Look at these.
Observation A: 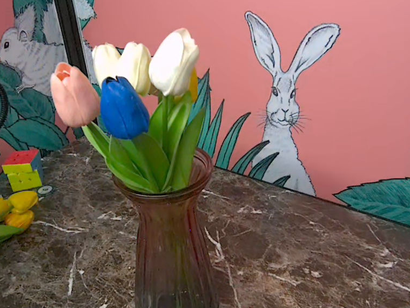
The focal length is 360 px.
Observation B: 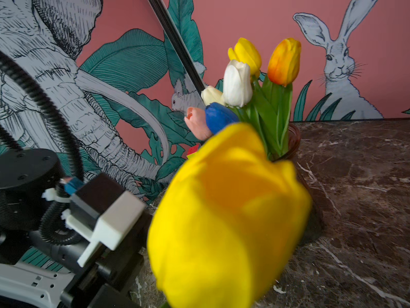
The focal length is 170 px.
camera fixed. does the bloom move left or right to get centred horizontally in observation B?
left

